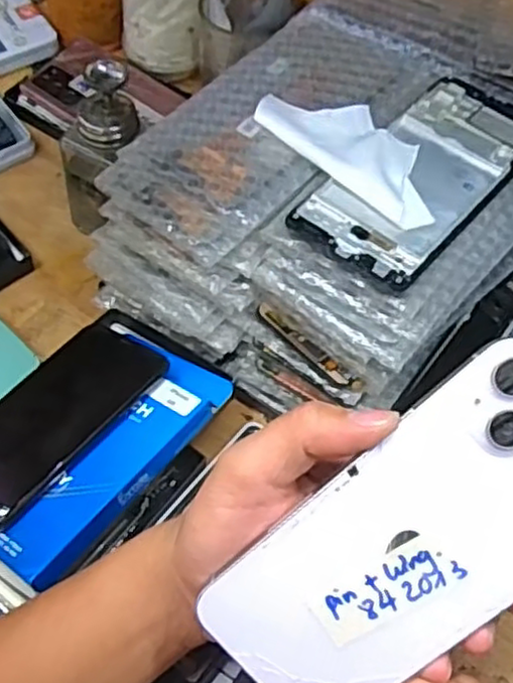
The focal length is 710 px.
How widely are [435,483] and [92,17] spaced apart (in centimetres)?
51.4

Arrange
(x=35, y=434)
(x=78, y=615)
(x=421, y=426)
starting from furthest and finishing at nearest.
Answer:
(x=35, y=434), (x=78, y=615), (x=421, y=426)

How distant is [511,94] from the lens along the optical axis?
0.46 m

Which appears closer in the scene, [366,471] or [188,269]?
[366,471]

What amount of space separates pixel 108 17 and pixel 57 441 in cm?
39.7

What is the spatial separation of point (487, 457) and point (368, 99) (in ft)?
0.83

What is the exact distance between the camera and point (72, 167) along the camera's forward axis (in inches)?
19.26

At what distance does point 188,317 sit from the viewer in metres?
0.42

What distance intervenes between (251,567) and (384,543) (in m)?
0.05

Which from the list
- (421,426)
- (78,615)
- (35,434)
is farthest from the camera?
(35,434)

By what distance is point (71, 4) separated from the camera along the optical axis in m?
0.61

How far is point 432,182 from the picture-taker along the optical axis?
40.5 cm

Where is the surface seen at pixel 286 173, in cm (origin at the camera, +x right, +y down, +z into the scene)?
(1.4, -8.8, 40.2)

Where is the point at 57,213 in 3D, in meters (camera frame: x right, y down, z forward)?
(-0.151, -0.095, 0.538)

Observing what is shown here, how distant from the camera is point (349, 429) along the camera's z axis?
25.9cm

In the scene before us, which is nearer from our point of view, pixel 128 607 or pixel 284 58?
pixel 128 607

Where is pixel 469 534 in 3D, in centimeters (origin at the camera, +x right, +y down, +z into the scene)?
(7.6, 7.1, 26.3)

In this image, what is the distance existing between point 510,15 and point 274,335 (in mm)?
255

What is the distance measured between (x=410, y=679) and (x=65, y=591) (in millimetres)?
147

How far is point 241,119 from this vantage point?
0.42m

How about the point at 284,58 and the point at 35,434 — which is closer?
the point at 35,434

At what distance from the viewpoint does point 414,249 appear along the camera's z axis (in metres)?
0.37

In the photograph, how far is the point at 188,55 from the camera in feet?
1.97
